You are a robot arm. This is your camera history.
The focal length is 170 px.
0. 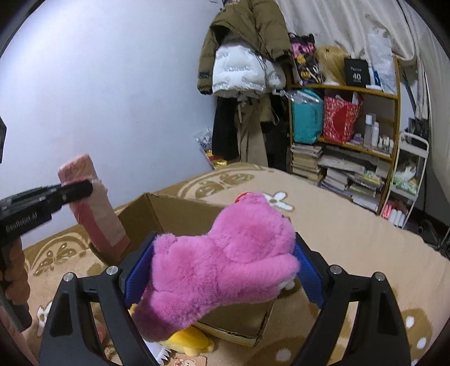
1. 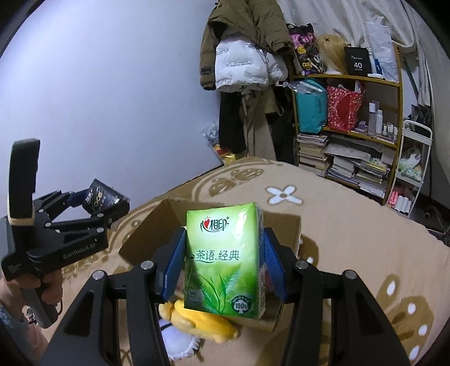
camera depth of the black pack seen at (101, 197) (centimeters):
18
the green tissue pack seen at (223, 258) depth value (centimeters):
10
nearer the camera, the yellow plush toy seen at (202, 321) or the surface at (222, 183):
yellow plush toy seen at (202, 321)
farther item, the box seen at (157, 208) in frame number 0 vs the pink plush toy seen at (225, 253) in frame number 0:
box
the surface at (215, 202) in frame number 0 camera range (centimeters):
44
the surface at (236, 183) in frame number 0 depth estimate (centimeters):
53
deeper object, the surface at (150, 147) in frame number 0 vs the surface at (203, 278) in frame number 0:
surface at (150, 147) in frame number 0
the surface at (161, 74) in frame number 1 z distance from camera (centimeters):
98
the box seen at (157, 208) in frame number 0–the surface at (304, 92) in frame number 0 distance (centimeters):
99
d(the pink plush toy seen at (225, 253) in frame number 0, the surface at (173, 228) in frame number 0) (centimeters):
26
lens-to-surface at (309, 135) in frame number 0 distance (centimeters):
91
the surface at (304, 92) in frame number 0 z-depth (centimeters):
83
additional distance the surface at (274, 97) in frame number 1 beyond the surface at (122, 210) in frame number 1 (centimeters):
86
